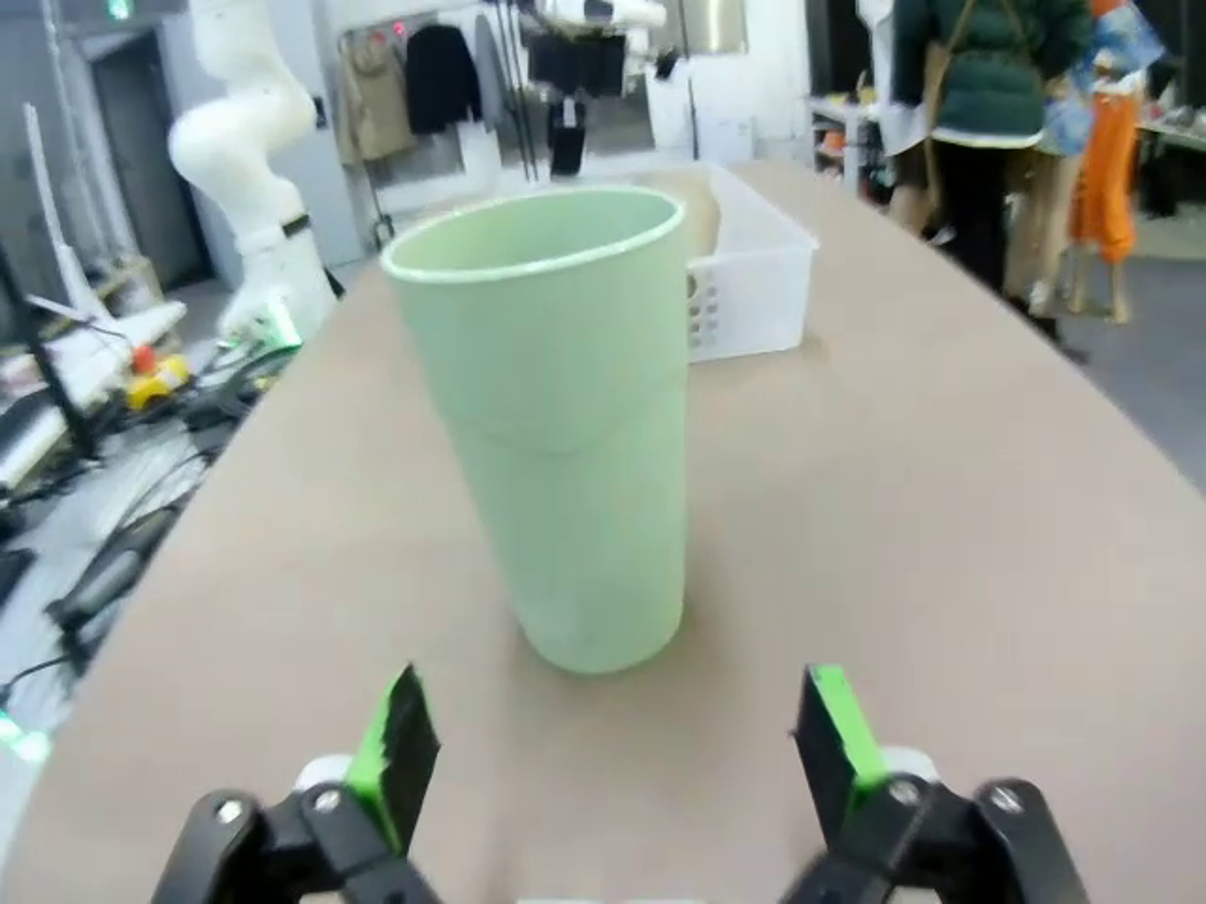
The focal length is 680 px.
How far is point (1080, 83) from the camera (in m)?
1.433
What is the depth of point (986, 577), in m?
0.262
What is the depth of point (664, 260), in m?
0.169
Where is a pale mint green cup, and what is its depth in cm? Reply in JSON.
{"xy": [541, 300], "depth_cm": 15.7}
